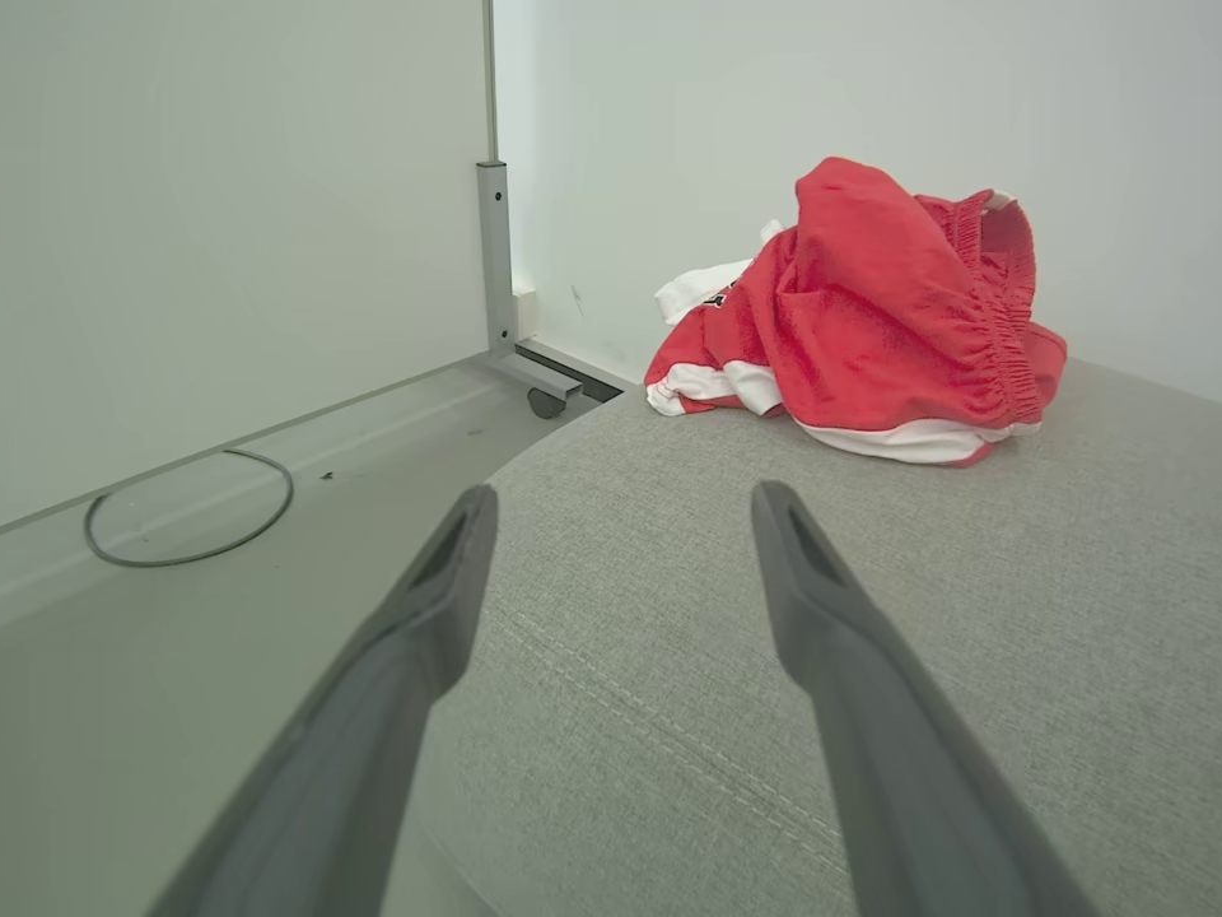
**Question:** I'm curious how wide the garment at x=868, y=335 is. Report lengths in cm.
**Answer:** about 21.1 centimeters

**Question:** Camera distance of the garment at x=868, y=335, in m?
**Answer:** about 0.350 meters

